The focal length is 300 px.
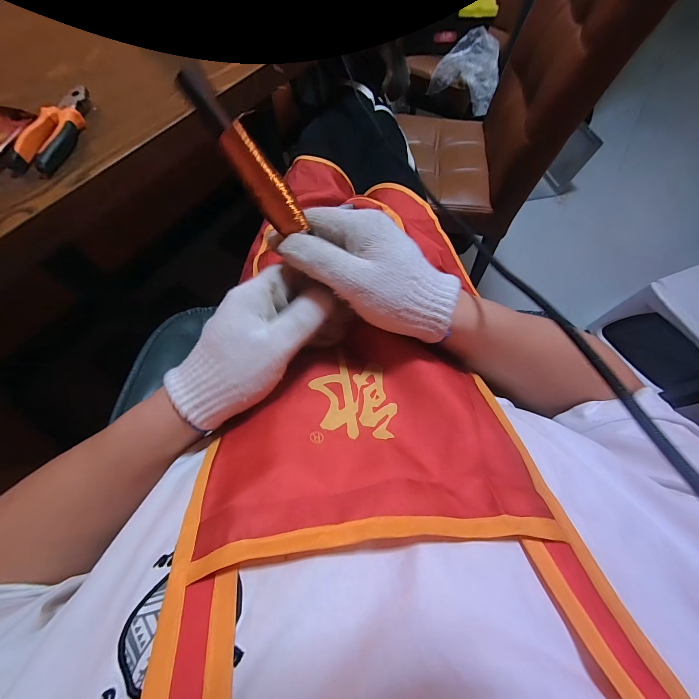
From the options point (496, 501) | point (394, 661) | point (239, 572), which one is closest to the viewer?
point (394, 661)

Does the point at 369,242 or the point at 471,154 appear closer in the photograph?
the point at 369,242

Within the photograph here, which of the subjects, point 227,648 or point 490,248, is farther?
point 490,248

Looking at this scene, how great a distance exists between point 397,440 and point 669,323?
100.5 centimetres

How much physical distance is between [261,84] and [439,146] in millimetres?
510

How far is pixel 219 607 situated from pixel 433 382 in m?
0.183

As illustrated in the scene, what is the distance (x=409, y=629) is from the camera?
0.126 m

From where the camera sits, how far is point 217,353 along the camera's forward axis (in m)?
0.205

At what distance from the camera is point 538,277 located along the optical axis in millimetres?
1653

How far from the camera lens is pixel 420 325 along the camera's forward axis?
0.716 ft

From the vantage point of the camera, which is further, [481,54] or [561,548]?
[481,54]

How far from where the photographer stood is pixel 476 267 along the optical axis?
0.949 metres

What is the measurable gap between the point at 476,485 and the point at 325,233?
197 millimetres

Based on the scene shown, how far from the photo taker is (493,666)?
11.7 cm

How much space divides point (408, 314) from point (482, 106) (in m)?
1.156

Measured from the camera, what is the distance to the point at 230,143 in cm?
19.0

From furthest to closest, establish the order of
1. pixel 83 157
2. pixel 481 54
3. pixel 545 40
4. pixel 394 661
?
pixel 481 54 → pixel 545 40 → pixel 83 157 → pixel 394 661

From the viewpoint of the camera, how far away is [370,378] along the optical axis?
0.247 meters

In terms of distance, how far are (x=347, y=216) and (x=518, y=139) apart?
66.1 centimetres

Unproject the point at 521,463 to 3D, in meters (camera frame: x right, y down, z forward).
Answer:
(0.109, 0.072, 0.189)

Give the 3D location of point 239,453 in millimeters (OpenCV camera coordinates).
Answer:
(-74, 70, 200)

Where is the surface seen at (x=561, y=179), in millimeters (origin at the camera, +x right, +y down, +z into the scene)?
(996, -799, 1394)

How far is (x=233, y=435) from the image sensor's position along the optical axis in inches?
8.76
